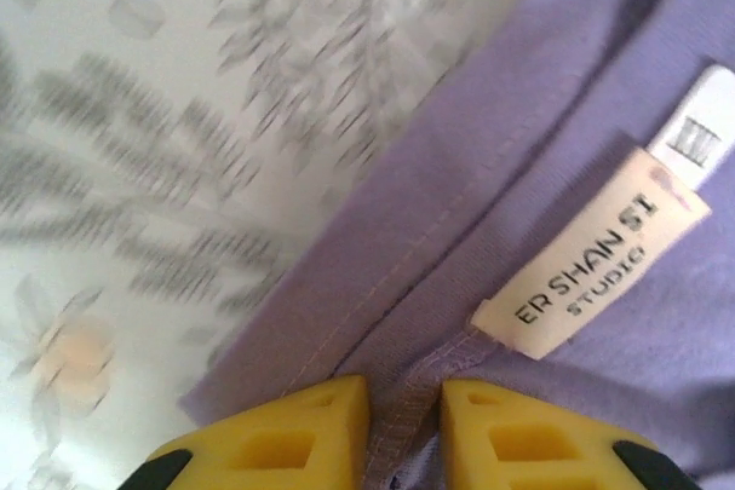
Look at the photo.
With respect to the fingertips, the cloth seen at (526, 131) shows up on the right side of the frame.
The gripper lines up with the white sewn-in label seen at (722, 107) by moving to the right.
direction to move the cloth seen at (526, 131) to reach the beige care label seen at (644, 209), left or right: right
